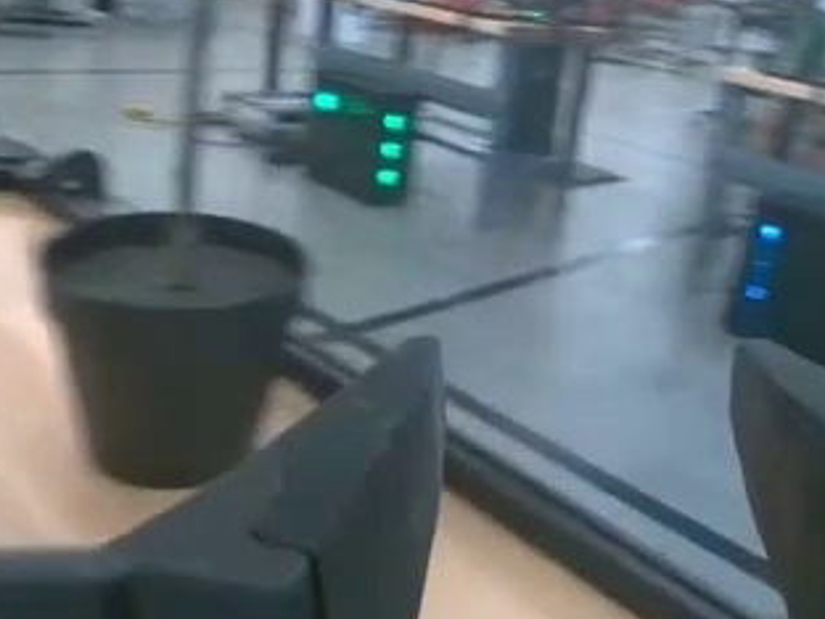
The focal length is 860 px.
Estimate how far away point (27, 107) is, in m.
3.30
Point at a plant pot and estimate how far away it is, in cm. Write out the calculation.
Location: (170, 345)
Opposite edges: (64, 351), (278, 351)
Span in pixels = 278 − 64 = 214 px
Actual span ≈ 8.6 cm
Depth = focal length × actual span / span in pixels = 860 × 8.6 / 214 = 34.6 cm
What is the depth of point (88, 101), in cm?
348.7
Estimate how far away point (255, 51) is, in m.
3.90
